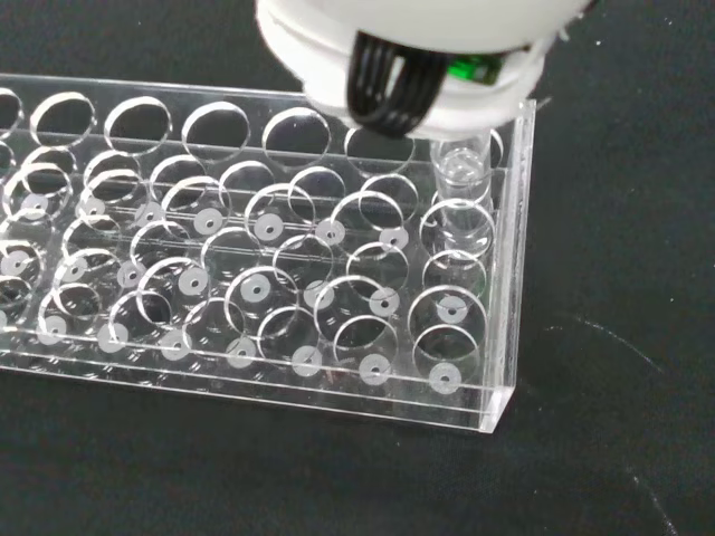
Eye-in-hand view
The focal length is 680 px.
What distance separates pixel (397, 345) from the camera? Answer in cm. 23.5 centimeters from the camera.
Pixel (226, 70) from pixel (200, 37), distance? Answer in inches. Approximately 0.9 inches.
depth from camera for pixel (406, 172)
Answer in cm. That's 25.9 centimeters.
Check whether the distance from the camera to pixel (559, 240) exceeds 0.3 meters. No
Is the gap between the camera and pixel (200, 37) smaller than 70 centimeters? Yes
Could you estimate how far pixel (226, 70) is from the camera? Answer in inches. Pixel (226, 70) sits about 11.5 inches away.
